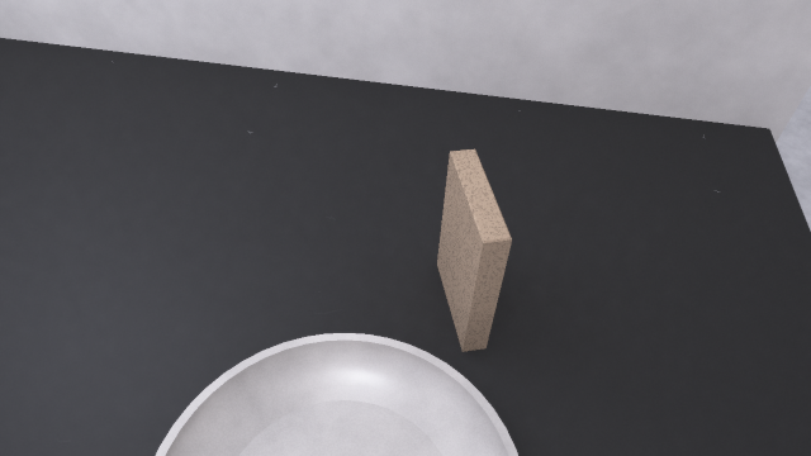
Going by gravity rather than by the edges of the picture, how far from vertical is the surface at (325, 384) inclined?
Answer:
about 64°
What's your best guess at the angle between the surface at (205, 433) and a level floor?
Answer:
about 39°
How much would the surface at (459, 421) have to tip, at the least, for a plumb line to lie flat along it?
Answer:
about 56°
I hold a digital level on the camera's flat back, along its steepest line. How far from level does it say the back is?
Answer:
about 43°
